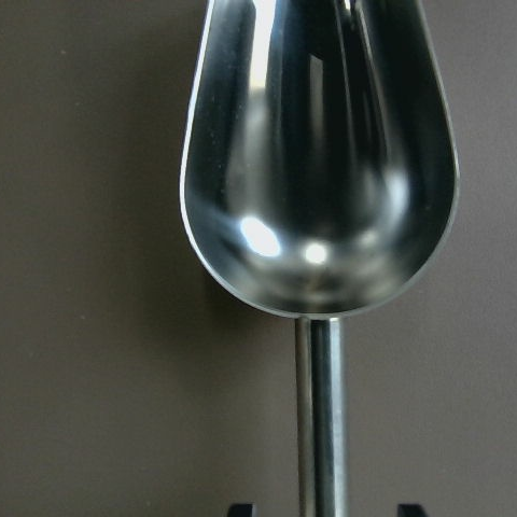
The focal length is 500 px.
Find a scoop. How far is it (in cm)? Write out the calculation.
Pixel: (310, 101)
Edges: (199, 258), (430, 258)
Apparent size = 430 - 199 = 231 px
Real size ≈ 8.6 cm
Distance from the camera = focal length · real size / apparent size = 500 · 8.6 / 231 = 18.6 cm
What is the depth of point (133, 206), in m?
0.219
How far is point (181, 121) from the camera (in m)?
0.220
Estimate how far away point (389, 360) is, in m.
0.214
